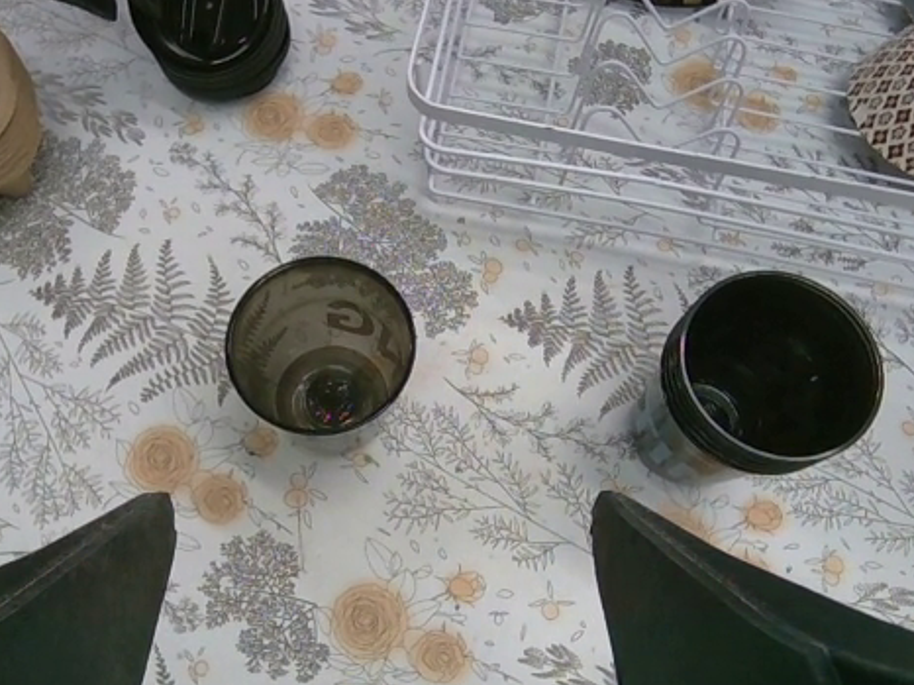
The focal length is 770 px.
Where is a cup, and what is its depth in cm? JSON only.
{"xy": [767, 383], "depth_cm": 39.1}
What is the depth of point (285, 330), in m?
0.414
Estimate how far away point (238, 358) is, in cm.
36.5
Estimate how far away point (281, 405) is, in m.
0.434
